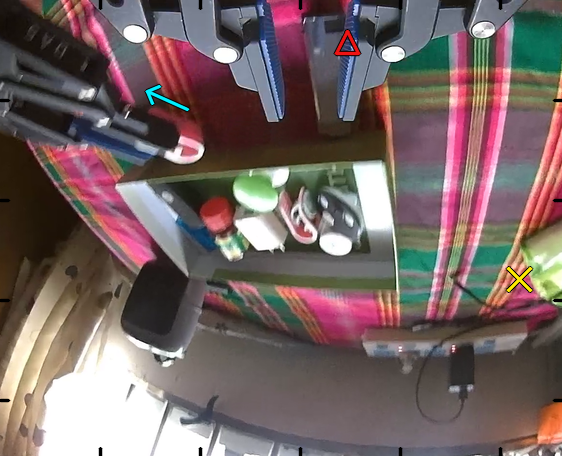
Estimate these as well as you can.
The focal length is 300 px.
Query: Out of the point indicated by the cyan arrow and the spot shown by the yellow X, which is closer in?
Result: point indicated by the cyan arrow
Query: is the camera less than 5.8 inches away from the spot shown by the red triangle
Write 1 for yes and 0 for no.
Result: 1
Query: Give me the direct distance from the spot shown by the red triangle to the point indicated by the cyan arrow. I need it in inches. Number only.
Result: 7.3
